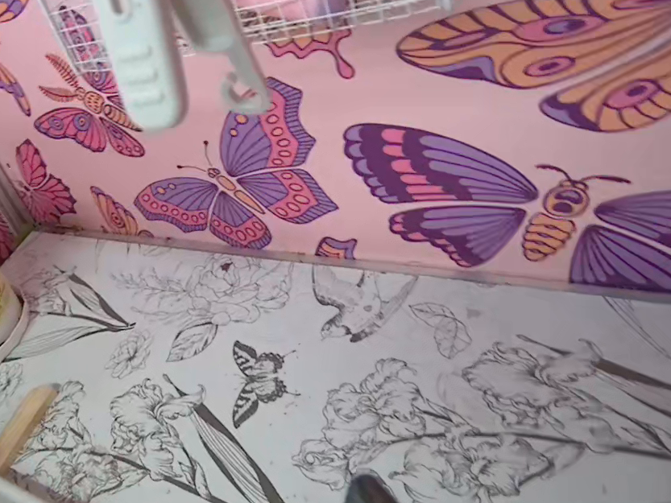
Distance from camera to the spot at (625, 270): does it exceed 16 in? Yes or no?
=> yes
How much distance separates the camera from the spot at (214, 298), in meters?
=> 0.655 m
